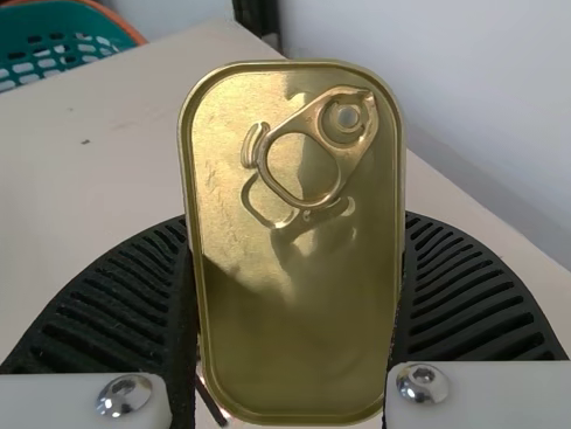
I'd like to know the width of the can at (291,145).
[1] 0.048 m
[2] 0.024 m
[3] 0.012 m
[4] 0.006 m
[1] 0.048 m
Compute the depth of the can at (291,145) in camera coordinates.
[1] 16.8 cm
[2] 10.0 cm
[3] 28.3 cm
[2] 10.0 cm
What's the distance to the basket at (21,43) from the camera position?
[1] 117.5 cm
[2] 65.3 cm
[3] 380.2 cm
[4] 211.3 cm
[2] 65.3 cm
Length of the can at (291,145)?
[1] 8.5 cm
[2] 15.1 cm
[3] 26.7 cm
[1] 8.5 cm
